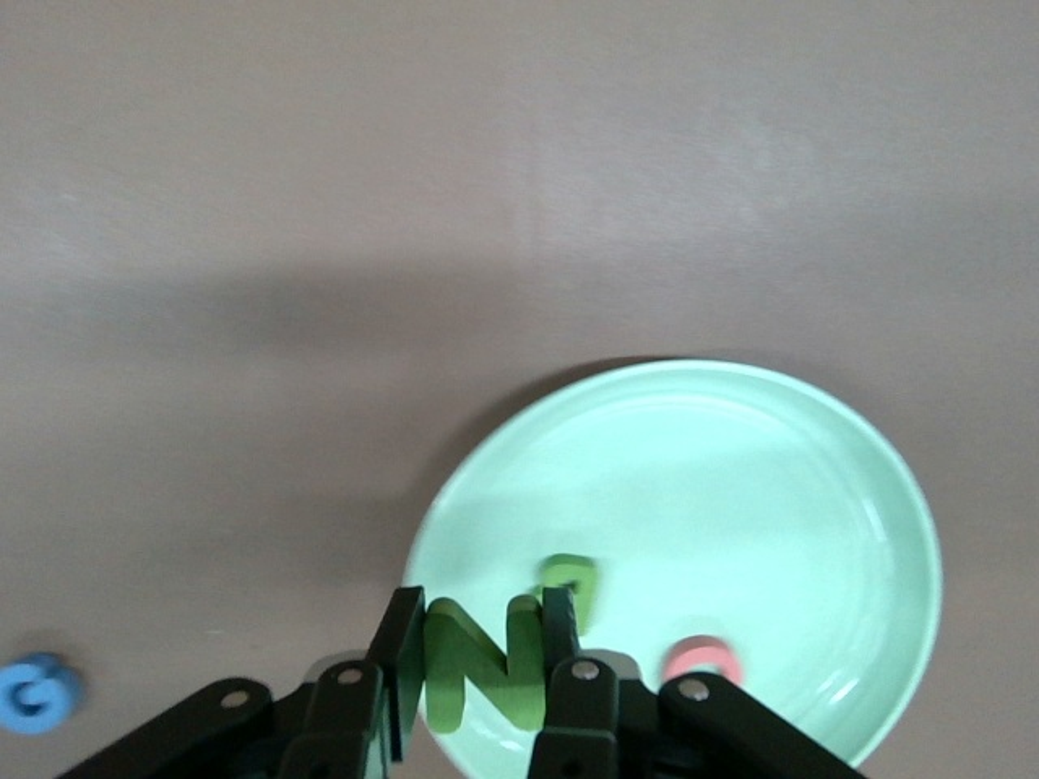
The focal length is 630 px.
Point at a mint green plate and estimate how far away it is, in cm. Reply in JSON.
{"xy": [778, 469], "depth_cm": 24.0}
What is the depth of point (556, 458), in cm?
23.7
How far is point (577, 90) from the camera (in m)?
0.21
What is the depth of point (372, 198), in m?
0.22
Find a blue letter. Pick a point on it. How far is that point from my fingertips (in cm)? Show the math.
Where the fingertips would meet: pixel (481, 620), depth ≈ 16.4 cm
Blue letter: pixel (38, 693), depth ≈ 25.0 cm
Forward = object depth − fingertip depth = 25.0 − 16.4 = 8.6 cm
Right of the fingertips ≈ -18.4 cm
Down from the fingertips ≈ 6.1 cm
Total distance = √(forward² + right² + down²) = √(8.6² + (-18.4)² + 6.1²) = 21.2 cm
